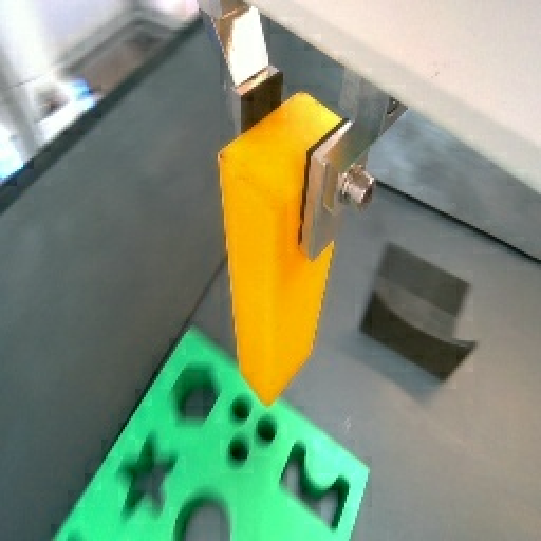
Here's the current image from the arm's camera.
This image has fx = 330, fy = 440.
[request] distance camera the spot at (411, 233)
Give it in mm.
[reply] 539
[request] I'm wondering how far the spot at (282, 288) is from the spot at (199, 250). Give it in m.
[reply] 0.333
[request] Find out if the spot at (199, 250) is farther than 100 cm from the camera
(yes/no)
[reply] no
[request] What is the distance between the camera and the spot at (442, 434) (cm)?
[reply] 39.5
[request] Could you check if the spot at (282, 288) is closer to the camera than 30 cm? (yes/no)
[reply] yes
